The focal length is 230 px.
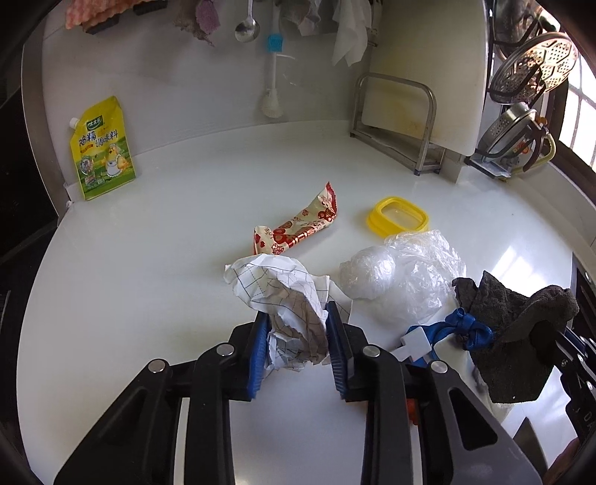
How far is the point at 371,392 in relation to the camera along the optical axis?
0.204 ft

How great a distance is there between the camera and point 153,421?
40 mm

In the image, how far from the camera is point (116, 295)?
0.540ft

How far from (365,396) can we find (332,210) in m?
0.178

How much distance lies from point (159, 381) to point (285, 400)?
9.1 centimetres

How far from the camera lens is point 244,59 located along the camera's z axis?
301mm

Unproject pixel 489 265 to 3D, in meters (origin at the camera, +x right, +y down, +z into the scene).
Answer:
(0.235, 0.019, 0.207)

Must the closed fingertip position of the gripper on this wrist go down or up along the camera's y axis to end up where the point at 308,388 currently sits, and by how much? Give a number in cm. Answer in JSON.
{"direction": "down", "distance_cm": 5.4}

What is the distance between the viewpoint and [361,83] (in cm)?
39.2

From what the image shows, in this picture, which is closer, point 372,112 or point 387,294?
point 387,294

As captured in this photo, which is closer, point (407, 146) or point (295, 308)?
point (295, 308)

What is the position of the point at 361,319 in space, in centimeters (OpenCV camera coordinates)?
(4.9, 5.3, 16.5)

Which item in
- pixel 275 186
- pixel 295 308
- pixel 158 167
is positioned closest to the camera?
pixel 295 308

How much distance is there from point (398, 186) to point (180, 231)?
31.0 cm

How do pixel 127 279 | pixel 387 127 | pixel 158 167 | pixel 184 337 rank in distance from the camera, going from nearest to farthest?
pixel 184 337 → pixel 127 279 → pixel 158 167 → pixel 387 127

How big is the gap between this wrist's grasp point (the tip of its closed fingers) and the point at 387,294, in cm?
7.1

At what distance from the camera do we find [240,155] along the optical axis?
38.7cm

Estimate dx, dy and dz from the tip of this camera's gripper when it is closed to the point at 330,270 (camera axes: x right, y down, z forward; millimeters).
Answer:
(29, -16, 69)

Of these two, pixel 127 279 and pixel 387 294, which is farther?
pixel 127 279

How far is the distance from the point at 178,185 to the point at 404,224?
322 mm

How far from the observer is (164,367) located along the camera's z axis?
63mm

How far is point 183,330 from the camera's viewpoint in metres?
0.150

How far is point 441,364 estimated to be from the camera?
63mm

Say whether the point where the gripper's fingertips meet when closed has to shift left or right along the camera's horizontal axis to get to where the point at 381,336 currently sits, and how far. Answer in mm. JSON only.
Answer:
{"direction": "right", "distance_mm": 63}

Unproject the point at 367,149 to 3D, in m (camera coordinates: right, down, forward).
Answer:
(0.147, -0.212, 0.434)

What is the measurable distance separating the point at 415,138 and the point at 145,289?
0.455m

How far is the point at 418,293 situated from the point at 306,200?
0.177 m
